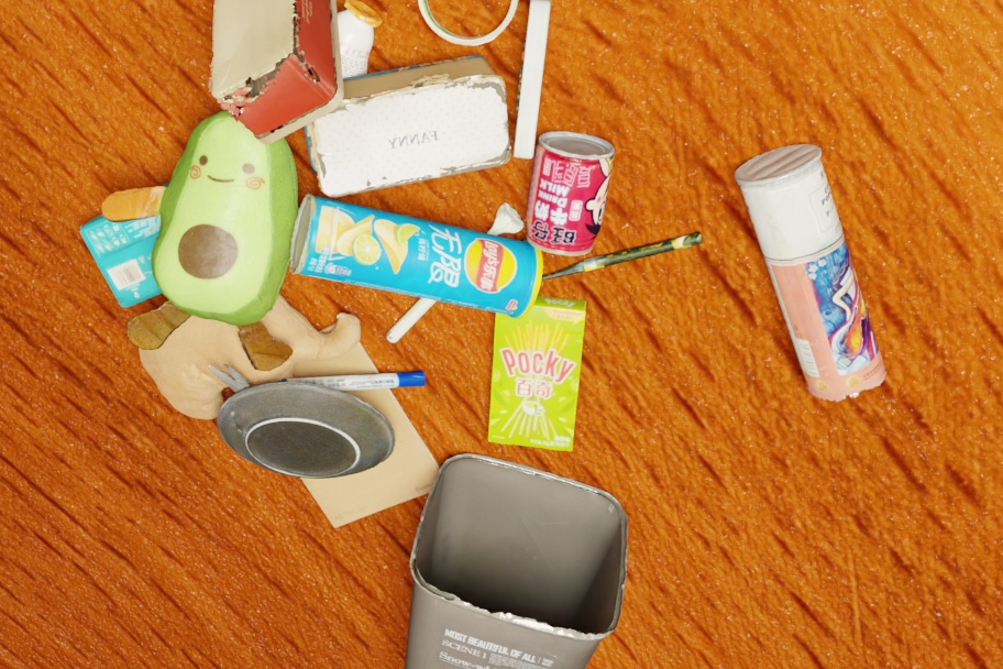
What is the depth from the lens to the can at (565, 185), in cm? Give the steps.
Edges: (578, 133), (558, 255)
True size across the line of sight ≈ 10.7 cm
Size in pixels = √((578 − 558)² + (255 − 133)²) = 124 px
Focal length ≈ 1010 px
Depth = focal length × true size / size in pixels = 1010 × 10.7 / 124 = 87.2 cm
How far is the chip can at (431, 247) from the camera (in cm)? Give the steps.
Edges: (293, 231), (540, 284)
True size across the line of sight ≈ 21.9 cm
Size in pixels = √((540 − 293)² + (284 − 231)²) = 253 px
Depth = focal length × true size / size in pixels = 1010 × 21.9 / 253 = 87.4 cm
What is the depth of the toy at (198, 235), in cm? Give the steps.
Edges: (151, 273), (293, 156)
True size across the line of sight ≈ 16.5 cm
Size in pixels = √((293 − 151)² + (273 − 156)²) = 184 px
Depth = focal length × true size / size in pixels = 1010 × 16.5 / 184 = 90.6 cm
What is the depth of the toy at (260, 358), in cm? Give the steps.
Edges: (174, 409), (357, 317)
True size across the line of sight ≈ 20.1 cm
Size in pixels = √((357 − 174)² + (409 − 317)²) = 205 px
Depth = focal length × true size / size in pixels = 1010 × 20.1 / 205 = 99.0 cm
